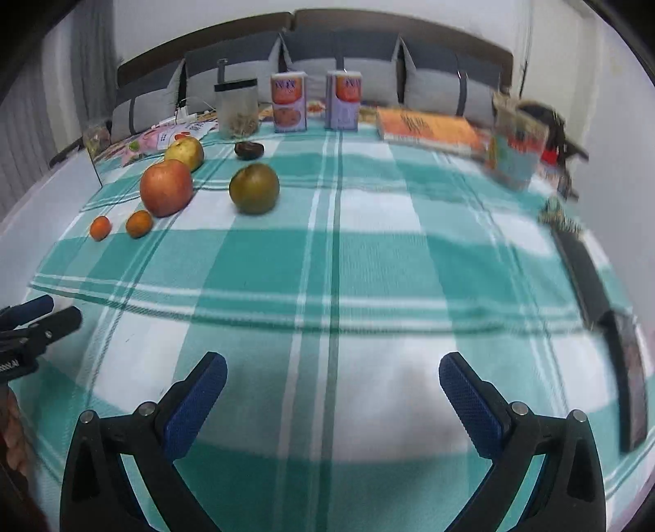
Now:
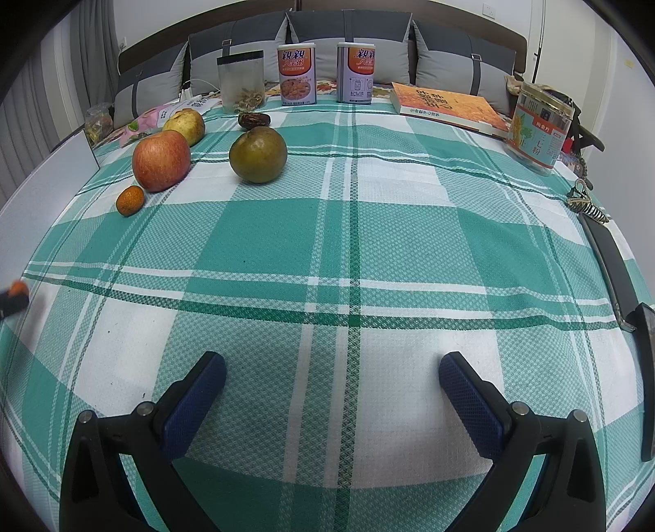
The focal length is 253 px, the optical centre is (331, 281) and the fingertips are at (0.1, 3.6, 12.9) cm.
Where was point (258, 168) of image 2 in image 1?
[254, 201]
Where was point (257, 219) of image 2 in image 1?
[254, 247]
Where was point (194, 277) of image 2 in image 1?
[202, 295]
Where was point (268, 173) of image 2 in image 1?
[263, 205]
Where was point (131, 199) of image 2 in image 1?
[140, 223]
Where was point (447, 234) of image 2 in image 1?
[416, 257]
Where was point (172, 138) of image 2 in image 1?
[176, 168]
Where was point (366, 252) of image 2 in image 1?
[345, 273]
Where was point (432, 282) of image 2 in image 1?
[399, 298]
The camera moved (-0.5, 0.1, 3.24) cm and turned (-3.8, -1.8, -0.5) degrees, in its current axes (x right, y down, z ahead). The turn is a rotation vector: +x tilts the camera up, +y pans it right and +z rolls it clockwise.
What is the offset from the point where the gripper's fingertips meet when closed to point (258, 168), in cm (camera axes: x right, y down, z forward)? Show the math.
Match in image 1: (254, 201)
Lens distortion: too large to triangulate
Estimated depth ~ 17.7 cm
Right of the camera ~ -5.7 cm
Down from the camera ~ -8.8 cm
From the fingertips = (right, down, depth) - fingertips = (-5.7, -8.8, 17.7) - (0.1, 3.6, 12.9) = (-5.8, -12.4, 4.8) cm
Between the fingers? no
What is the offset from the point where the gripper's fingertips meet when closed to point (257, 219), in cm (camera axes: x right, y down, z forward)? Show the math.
Match in image 1: (254, 247)
Lens distortion: too large to triangulate
Estimated depth ~ 17.0 cm
Right of the camera ~ -5.2 cm
Down from the camera ~ -4.4 cm
From the fingertips = (right, down, depth) - fingertips = (-5.2, -4.4, 17.0) - (0.1, 3.6, 12.9) = (-5.3, -8.0, 4.1) cm
Between the fingers? no
